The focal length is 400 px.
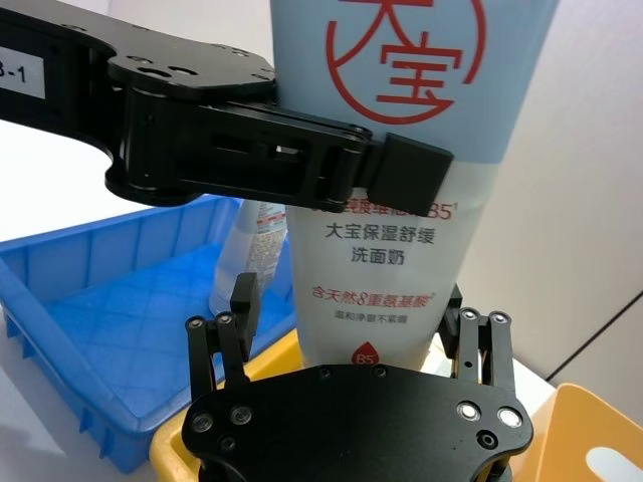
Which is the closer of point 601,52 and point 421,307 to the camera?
point 421,307

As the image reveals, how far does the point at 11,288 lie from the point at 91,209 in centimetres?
20.0

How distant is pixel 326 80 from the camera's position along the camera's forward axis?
3.56 inches

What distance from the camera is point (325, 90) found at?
0.092 meters

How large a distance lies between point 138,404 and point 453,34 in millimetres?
310

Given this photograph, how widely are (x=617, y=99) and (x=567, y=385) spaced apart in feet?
0.949

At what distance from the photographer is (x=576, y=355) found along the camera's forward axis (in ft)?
1.613

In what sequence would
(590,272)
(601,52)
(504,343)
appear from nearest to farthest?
1. (504,343)
2. (601,52)
3. (590,272)

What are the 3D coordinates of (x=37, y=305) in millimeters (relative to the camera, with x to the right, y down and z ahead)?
(-183, 43, 250)

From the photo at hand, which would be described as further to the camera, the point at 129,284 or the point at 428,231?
the point at 129,284

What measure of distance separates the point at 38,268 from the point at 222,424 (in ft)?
0.879

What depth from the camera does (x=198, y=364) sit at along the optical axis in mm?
140

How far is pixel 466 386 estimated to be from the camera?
117 mm

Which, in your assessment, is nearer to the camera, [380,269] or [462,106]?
[462,106]

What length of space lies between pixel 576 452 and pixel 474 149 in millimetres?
369

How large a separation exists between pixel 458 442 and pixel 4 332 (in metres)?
0.334

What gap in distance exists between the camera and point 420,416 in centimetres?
10.9

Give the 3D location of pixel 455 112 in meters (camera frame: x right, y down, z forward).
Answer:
(0.031, -0.030, 0.092)

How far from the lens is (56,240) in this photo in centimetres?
29.6

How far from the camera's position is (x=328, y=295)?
0.125m

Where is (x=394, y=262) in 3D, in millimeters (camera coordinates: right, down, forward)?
(21, 7, 116)

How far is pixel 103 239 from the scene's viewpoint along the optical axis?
0.331 m

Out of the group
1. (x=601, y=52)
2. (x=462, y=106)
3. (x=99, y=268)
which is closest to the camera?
(x=462, y=106)
